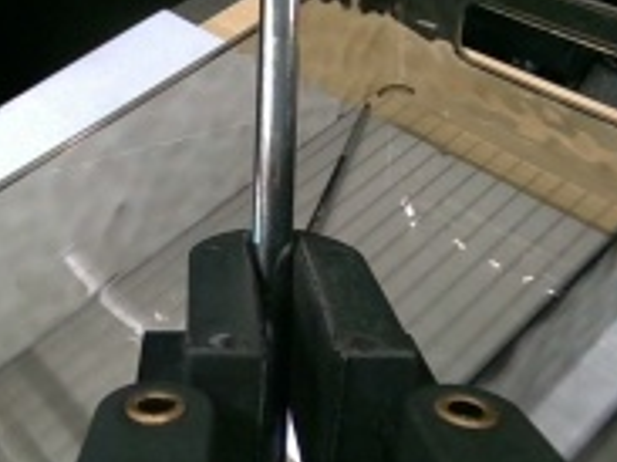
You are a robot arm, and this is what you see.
Input: Say the depth of pixel <595, 433>. In mm, please. Reply in plain English.
Output: About 249 millimetres from the camera.
Input: Quick one: depth of pixel <210, 187>, in mm? Reply in plain English.
Output: 317 millimetres, roughly.
Input: What's the depth to pixel <466, 460>, in mm? Reply in plain English.
Output: Estimated at 63 millimetres.
Input: Which has the lower depth value, pixel <487, 92> or pixel <423, 453>? Reply in plain English.
Output: Looks like pixel <423, 453>.
